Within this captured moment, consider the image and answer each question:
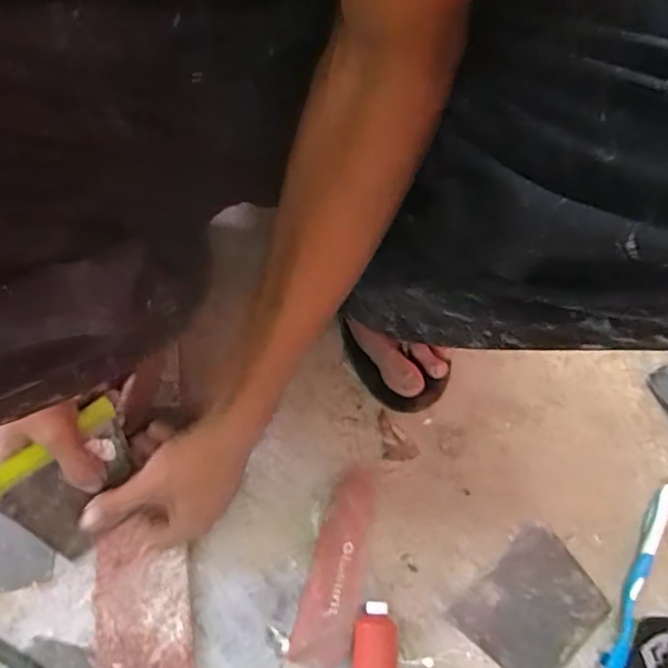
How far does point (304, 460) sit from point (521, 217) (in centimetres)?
34.8

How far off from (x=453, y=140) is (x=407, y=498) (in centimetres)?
34.4

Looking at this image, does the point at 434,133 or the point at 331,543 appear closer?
the point at 434,133

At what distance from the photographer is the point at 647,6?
24.7cm

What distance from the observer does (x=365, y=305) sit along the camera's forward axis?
1.736ft

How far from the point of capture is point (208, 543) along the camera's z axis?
527 millimetres

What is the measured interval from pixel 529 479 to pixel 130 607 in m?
0.373

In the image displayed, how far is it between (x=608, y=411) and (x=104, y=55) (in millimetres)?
538

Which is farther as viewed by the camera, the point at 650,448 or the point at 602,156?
the point at 650,448

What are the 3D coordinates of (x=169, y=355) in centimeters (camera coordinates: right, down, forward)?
(-16.0, 2.2, 57.8)

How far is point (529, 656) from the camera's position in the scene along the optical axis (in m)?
0.500

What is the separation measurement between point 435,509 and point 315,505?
0.362 feet

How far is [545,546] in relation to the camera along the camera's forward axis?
540 mm

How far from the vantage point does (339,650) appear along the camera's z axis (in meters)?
0.485

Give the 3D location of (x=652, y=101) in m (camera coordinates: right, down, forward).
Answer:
(0.127, -0.092, 0.244)

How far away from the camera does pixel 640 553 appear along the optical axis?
1.747 ft

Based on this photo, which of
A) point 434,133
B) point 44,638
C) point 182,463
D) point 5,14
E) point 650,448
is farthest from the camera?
point 650,448

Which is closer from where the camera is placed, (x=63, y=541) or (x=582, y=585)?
(x=63, y=541)

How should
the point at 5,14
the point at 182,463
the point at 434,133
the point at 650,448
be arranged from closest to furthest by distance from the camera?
the point at 5,14, the point at 434,133, the point at 182,463, the point at 650,448

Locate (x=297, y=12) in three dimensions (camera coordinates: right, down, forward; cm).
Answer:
(-2.0, -17.1, 32.3)

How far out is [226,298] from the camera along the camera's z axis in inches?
24.98

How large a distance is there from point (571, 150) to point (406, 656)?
423 mm

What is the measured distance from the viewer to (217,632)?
49.7 cm
